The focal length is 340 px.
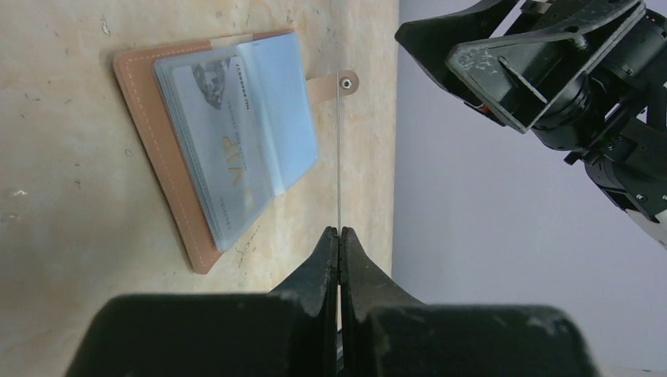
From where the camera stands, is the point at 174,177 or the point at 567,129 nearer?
the point at 174,177

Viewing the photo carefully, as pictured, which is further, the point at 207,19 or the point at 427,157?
the point at 427,157

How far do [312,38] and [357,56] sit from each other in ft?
0.50

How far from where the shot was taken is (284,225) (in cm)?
25.6

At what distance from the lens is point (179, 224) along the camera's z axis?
0.15 metres

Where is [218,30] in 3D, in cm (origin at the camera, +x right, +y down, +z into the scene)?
(-6.6, -8.6, 18.4)

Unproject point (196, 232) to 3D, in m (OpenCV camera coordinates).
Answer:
(-0.069, 0.021, 0.163)

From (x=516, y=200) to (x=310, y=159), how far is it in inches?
21.45

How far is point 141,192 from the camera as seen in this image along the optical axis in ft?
0.45

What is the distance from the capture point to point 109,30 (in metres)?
0.13

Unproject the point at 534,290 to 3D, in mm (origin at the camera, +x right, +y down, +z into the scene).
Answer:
(366, 192, 632)

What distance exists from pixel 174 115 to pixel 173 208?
4.1 cm

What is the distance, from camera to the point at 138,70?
13.1 centimetres

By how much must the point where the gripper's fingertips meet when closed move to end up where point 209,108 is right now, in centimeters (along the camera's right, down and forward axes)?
(-6.2, -5.7, 1.2)

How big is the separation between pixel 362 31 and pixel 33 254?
0.45m

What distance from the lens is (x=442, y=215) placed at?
70.4cm

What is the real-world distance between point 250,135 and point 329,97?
0.13 metres

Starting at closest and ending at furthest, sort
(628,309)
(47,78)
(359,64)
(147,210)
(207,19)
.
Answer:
(47,78) → (147,210) → (207,19) → (359,64) → (628,309)

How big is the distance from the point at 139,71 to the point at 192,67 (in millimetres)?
24

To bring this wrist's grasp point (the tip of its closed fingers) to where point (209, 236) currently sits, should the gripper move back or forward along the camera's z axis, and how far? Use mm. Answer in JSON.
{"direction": "forward", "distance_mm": 22}

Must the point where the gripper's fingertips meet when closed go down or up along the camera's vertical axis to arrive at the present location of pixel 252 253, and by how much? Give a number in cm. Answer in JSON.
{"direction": "down", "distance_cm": 2.2}

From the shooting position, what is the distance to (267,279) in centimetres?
23.3

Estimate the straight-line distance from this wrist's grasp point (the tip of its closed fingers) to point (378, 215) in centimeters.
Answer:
42.3

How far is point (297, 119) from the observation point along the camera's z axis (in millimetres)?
246

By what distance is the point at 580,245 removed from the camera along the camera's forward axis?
61.5cm

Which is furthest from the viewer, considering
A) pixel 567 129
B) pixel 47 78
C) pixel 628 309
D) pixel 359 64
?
pixel 628 309

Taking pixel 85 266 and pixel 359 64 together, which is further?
pixel 359 64
